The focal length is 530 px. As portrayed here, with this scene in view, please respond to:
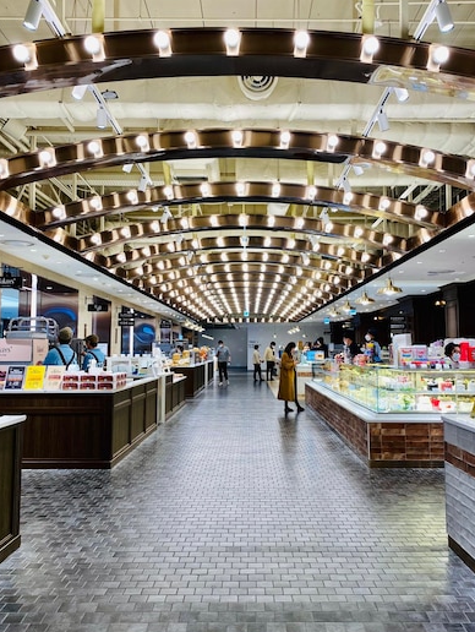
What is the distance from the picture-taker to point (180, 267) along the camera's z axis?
15.0m

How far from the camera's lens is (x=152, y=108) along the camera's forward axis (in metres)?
6.44

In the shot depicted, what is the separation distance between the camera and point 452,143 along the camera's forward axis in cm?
749

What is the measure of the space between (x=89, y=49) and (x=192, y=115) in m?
2.25

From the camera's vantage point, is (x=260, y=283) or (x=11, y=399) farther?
(x=260, y=283)

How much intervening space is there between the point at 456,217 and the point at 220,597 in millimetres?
6670

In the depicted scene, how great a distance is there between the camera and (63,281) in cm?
1535

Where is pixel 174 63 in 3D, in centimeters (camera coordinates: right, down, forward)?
(-53, -214, 449)

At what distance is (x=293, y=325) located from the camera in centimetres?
4372

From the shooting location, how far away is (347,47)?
170 inches

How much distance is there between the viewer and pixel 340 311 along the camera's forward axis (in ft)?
78.8

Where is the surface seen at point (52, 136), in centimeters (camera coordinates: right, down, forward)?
(-302, -293, 875)

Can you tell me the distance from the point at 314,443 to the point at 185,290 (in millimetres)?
14100

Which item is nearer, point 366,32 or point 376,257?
point 366,32

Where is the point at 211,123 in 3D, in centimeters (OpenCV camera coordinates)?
(-40, -291, 801)

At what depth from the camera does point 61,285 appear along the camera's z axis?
15578mm

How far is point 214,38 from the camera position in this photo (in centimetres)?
428

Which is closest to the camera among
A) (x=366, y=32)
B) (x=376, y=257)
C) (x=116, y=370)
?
(x=366, y=32)

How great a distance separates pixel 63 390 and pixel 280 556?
13.3 feet

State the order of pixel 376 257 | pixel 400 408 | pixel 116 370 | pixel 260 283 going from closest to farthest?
pixel 400 408, pixel 116 370, pixel 376 257, pixel 260 283

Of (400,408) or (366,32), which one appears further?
(400,408)

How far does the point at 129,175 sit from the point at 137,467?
5.86 meters

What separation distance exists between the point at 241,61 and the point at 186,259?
10.5 meters
